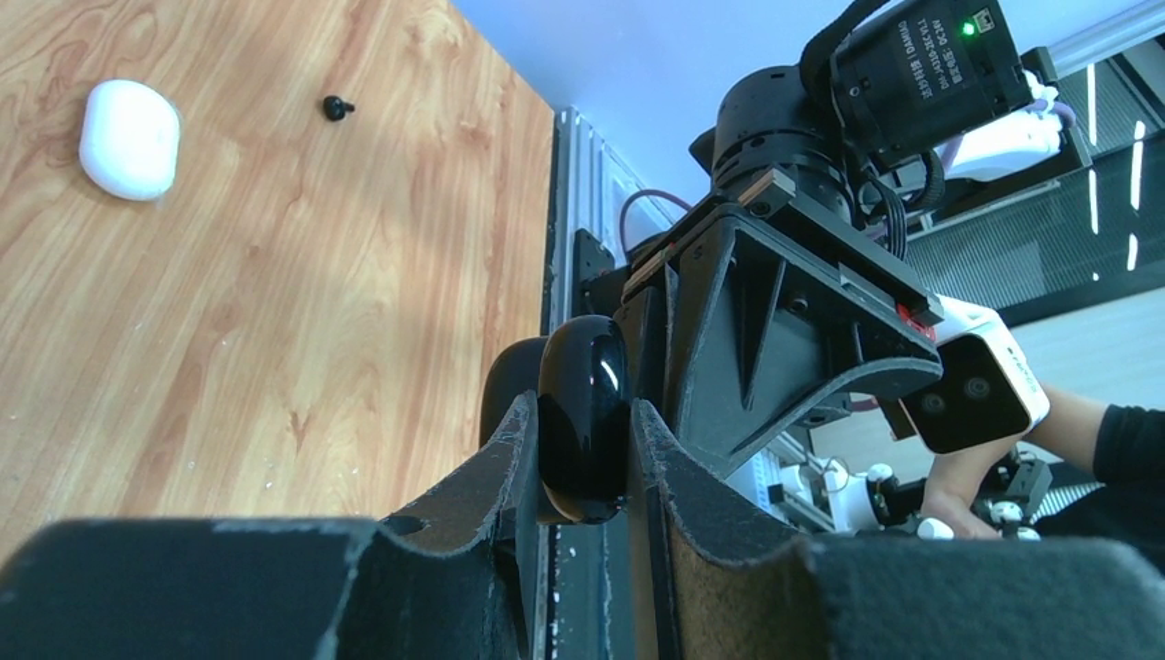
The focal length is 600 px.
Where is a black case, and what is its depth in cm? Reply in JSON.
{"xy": [588, 363], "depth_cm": 14.3}
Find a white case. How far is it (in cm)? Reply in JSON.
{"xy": [129, 138], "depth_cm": 29.9}
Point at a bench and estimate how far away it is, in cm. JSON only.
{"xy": [275, 316], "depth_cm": 35.9}
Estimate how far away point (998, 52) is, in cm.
19.7
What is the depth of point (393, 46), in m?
0.537
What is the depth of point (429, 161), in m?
0.526
